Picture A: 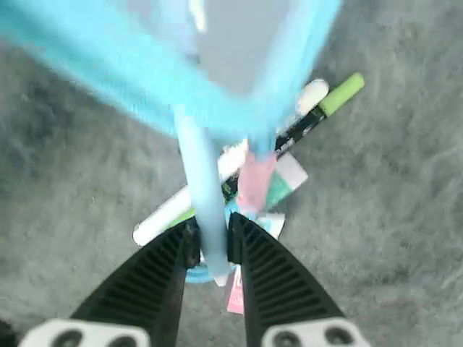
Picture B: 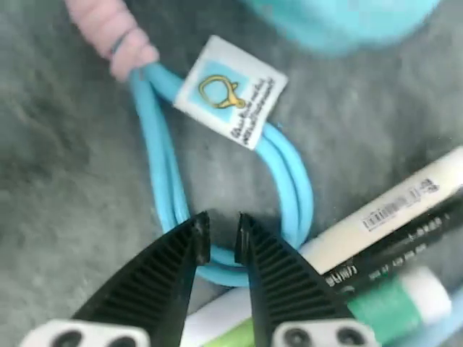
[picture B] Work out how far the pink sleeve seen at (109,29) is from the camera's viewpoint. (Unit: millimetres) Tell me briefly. It's about 99 mm away.
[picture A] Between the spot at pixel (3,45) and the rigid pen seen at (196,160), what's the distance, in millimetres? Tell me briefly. ~140 mm
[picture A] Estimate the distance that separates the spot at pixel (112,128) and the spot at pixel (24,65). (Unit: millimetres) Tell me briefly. Around 55 mm.
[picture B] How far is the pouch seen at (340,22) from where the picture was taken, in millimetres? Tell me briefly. Around 105 mm.
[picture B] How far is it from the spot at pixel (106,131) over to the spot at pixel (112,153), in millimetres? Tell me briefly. Close to 7 mm.
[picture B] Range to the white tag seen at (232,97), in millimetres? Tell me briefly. That's 108 mm.
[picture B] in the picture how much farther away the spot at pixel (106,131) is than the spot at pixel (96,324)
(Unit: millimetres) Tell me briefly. Roughly 39 mm.
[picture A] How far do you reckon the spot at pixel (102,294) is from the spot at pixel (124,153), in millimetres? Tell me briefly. Around 121 mm, point to point.
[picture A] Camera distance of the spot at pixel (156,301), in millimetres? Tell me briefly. It's about 86 mm away.
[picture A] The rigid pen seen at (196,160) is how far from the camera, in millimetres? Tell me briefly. Roughly 111 mm from the viewpoint.
